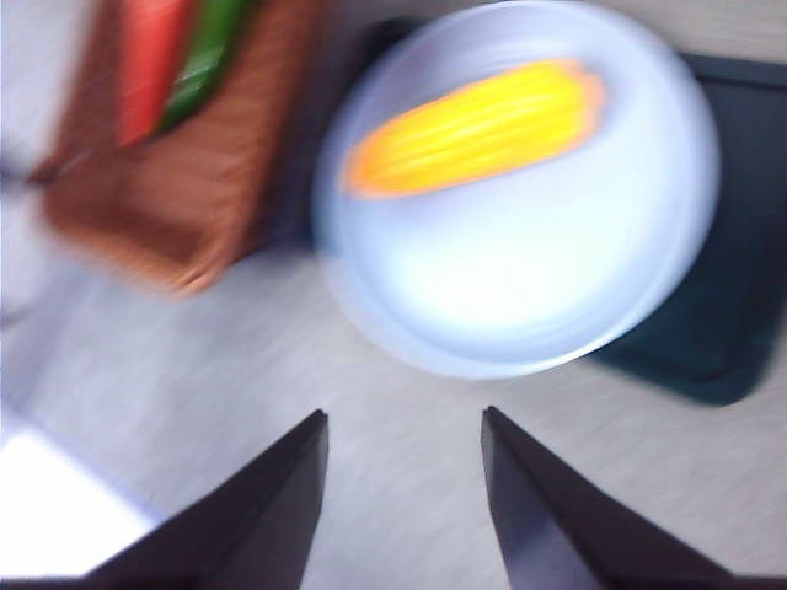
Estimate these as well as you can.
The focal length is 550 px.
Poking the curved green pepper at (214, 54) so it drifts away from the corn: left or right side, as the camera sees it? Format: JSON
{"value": "right"}
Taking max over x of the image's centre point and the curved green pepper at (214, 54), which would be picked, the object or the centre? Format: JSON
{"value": "the centre"}
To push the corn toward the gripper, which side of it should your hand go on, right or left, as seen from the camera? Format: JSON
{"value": "right"}
